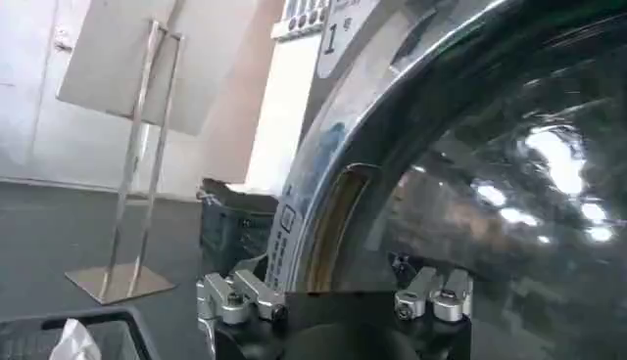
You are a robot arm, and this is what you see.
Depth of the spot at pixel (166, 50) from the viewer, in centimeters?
131.2 cm
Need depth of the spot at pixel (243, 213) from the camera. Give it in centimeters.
154.0 cm
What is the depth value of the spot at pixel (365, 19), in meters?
0.331 m
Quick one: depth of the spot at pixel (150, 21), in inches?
48.3 in
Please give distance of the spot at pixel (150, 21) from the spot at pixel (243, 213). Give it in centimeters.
87.2 cm
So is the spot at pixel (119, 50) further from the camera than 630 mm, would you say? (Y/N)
Y
